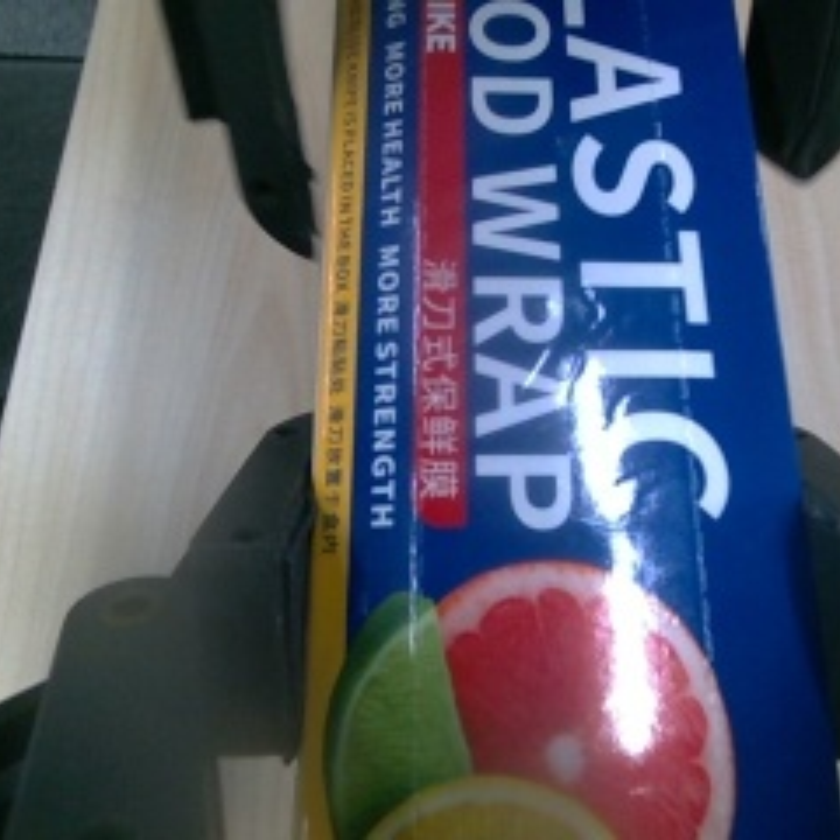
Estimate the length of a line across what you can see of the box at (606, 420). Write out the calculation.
Physical size ≈ 4.2 cm
Edges: (320, 420), (789, 420)
Size in pixels = 789 - 320 = 469 px
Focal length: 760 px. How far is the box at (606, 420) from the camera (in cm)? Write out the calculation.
Distance = focal length * physical size / size in pixels = 760 * 4.2 / 469 = 6.8 cm
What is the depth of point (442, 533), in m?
0.064
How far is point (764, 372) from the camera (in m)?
0.069
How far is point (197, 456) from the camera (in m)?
0.205
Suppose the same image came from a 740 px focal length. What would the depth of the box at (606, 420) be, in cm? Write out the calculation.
Distance = focal length * physical size / size in pixels = 740 * 4.2 / 469 = 6.6 cm
